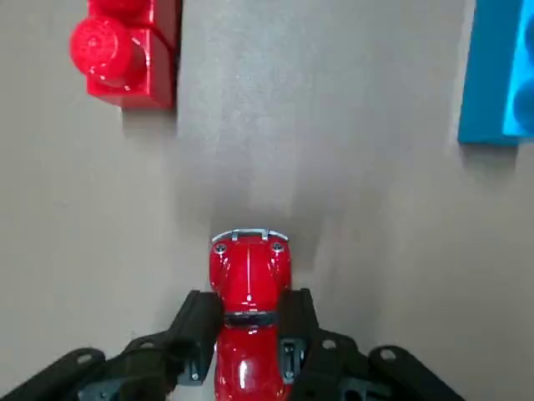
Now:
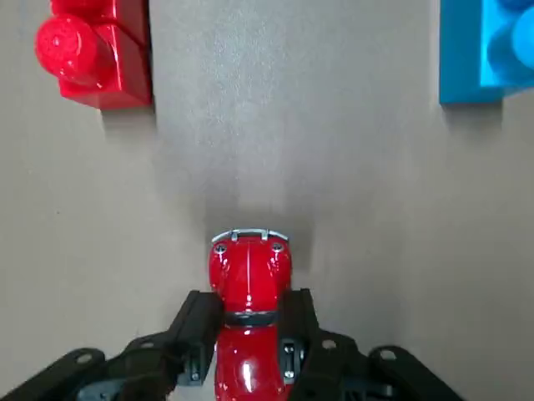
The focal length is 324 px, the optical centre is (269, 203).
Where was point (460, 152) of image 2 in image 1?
[471, 190]
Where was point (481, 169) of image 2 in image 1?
[490, 209]
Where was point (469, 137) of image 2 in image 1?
[481, 176]
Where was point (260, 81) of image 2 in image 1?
[284, 98]
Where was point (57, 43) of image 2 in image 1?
[93, 44]
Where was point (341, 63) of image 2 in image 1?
[365, 89]
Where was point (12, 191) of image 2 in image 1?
[25, 178]
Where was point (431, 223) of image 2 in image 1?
[435, 256]
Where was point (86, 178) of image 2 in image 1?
[100, 173]
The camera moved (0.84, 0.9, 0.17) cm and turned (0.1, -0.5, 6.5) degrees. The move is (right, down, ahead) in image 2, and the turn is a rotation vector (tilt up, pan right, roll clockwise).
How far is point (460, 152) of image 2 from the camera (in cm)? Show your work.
Match in image 1: (471, 190)
Lens distortion: small
Corrected for the turn = (471, 190) rotated by (-0.1, 0.5, -6.5) degrees = (472, 167)
Shift in y = 167 - 152 = 15 px
Pixels from centre = 167 - 203 = -36 px
Depth = (focal length * move down - pixels from centre * move ahead) / shift = (324 * 0.9 - (-36) * 0.17) / 15 = (291.6 - (-6.12)) / 15 = 297.72 / 15 = 19.8 cm
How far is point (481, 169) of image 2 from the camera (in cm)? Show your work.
Match in image 1: (490, 209)
Lens distortion: small
Corrected for the turn = (490, 209) rotated by (-0.1, 0.5, -6.5) degrees = (493, 184)
Shift in y = 184 - 169 = 15 px
Pixels from centre = 184 - 203 = -19 px
Depth = (focal length * move down - pixels from centre * move ahead) / shift = (324 * 0.9 - (-19) * 0.17) / 15 = (291.6 - (-3.23)) / 15 = 294.83 / 15 = 19.7 cm
